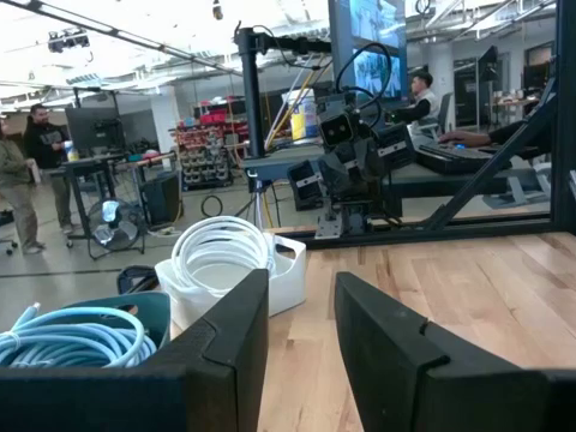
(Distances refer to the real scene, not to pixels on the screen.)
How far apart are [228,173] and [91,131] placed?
1761 millimetres

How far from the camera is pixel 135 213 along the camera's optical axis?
4.23 meters

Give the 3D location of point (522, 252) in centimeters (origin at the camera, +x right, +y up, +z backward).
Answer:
(37.3, -5.8, -63.6)

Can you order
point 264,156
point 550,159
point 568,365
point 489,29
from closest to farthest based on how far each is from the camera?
point 568,365 → point 550,159 → point 264,156 → point 489,29

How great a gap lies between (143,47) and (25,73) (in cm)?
162.7

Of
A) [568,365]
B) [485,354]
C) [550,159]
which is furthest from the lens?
[550,159]

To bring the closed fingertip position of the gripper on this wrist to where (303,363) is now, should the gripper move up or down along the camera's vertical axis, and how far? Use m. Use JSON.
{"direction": "down", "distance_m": 0.134}

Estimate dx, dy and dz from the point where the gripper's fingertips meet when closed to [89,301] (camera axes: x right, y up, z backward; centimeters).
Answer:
(-24.4, -8.4, -34.4)

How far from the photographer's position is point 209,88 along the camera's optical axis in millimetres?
5268

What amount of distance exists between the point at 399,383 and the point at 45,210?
593.5cm

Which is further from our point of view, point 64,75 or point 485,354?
point 64,75

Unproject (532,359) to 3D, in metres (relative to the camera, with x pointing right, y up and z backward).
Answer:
(0.235, -0.139, -0.385)

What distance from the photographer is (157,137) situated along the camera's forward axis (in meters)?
5.18

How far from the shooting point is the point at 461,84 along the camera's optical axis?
4.63 metres

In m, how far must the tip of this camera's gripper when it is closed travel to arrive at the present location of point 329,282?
0.49

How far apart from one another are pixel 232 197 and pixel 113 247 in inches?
63.37

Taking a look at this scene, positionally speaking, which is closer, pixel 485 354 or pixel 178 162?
pixel 485 354

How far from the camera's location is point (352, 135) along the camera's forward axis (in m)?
0.58

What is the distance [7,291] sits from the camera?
3.36 metres

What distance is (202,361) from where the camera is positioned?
0.06m

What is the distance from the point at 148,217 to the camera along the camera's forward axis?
450.3cm

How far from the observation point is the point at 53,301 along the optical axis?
3009 mm

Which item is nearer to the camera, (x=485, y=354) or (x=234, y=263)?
(x=485, y=354)

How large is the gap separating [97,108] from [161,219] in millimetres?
1675

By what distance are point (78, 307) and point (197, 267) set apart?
0.574ft

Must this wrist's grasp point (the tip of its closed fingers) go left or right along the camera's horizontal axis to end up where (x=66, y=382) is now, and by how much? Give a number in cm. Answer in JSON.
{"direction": "left", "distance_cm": 2.4}

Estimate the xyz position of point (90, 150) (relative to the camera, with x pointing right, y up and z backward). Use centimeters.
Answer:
(-239.8, 79.5, -456.9)
